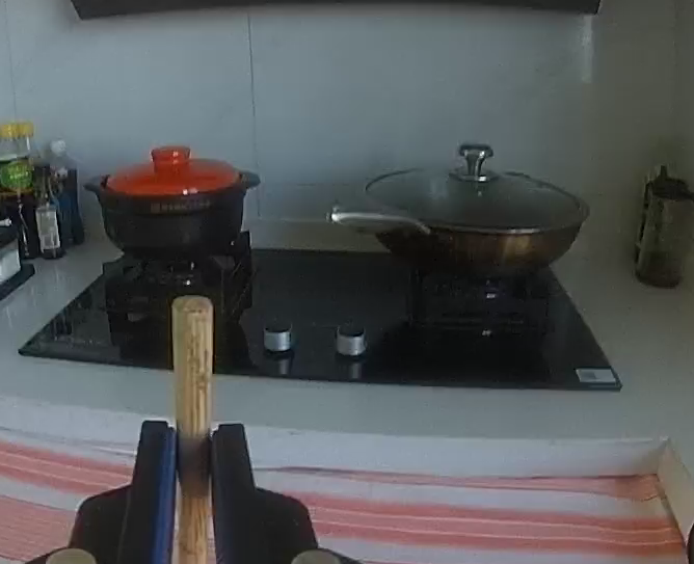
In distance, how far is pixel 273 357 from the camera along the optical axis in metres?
0.77

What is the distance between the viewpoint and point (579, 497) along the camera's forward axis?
24.21 inches

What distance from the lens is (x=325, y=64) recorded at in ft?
3.51

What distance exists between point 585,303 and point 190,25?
812mm

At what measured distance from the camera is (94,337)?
2.571 ft

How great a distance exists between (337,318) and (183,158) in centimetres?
31.0

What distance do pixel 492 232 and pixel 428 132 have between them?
1.360ft

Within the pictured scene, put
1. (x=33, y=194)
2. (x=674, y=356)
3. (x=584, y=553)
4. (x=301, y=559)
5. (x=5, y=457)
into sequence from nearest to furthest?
(x=301, y=559) < (x=584, y=553) < (x=5, y=457) < (x=674, y=356) < (x=33, y=194)

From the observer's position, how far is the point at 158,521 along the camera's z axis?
0.09 meters

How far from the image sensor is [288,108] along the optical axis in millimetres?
1099

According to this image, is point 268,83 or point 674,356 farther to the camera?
point 268,83

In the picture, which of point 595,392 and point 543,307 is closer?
point 595,392

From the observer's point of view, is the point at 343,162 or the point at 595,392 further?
the point at 343,162

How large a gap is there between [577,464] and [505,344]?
0.689 ft

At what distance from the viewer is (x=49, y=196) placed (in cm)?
105.4

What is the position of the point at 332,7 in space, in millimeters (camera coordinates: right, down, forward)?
(-7, -468, 1032)

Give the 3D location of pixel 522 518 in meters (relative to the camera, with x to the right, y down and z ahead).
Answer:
(0.183, 0.229, 0.589)

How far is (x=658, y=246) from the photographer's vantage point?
1.03 m

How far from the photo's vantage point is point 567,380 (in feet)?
2.39

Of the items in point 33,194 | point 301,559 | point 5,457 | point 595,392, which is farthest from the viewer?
point 33,194

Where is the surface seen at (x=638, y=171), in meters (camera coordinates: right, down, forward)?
(0.555, -0.195, 1.096)

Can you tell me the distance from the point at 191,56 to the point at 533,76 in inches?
24.04

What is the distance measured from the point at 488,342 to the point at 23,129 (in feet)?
2.88
